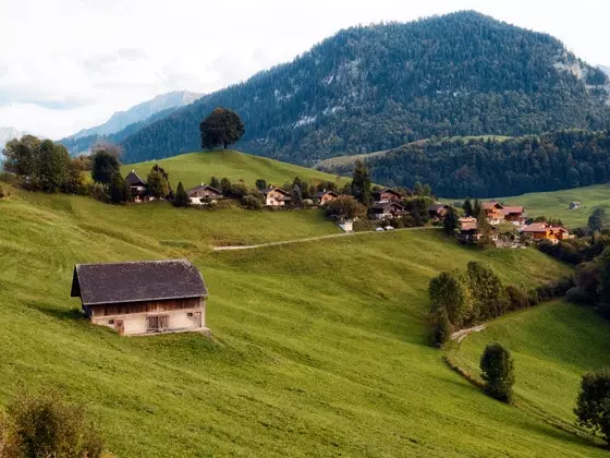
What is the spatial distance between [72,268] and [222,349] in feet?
84.6

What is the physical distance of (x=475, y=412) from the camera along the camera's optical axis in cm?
5484

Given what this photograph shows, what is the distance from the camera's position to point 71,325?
160 feet

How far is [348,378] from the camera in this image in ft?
179

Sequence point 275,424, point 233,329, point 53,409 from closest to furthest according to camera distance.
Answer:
1. point 53,409
2. point 275,424
3. point 233,329

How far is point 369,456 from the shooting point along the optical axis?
35279 mm

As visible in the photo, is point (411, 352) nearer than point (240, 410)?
No

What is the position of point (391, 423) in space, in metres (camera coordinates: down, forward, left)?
(14.65, 43.86, -6.52)

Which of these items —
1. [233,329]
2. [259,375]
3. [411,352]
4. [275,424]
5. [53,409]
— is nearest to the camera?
[53,409]

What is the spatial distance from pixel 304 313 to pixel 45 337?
39634 mm

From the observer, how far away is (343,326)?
75413mm

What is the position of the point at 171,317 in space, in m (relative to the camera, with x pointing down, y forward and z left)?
(8.24, 53.88, 12.38)

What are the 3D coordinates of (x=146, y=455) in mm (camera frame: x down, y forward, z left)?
(10618, 27256, 7444)

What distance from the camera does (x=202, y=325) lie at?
55426 millimetres

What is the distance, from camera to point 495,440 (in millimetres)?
46802

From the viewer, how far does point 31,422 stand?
1952 centimetres

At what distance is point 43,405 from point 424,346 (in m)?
62.6

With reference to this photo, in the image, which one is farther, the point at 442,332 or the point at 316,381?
the point at 442,332

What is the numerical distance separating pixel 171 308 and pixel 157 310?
1336 mm

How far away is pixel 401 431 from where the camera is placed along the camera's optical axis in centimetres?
4265

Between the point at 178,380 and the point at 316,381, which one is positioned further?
the point at 316,381

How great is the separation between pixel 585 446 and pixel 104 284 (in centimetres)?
4653

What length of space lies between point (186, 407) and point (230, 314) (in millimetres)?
31226
